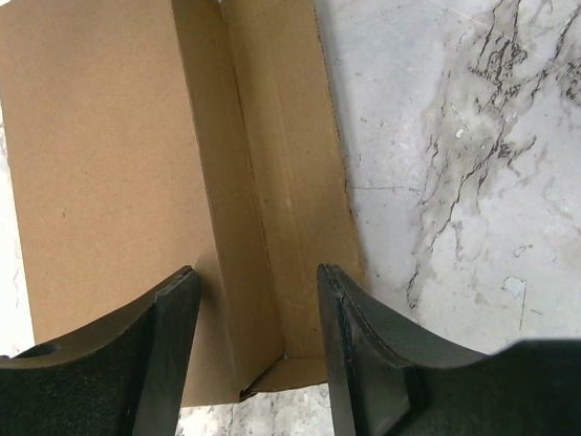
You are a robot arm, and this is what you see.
Query: Estimate the distance between the camera and the box at pixel [119, 144].
Result: Roughly 15.9 centimetres.
Query: What's the camera's distance to the surface at [311, 87]?
Result: I'd say 17.6 centimetres.
Query: Relative to the surface at [151, 116], how far back does the surface at [328, 44] sit?
Result: Roughly 3.0 centimetres.
Query: So which is further, the surface at [157, 204] or the surface at [400, 326]?
Result: The farther one is the surface at [157, 204].
Query: Report the depth value at the surface at [173, 263].
Result: Maybe 15.2 centimetres.
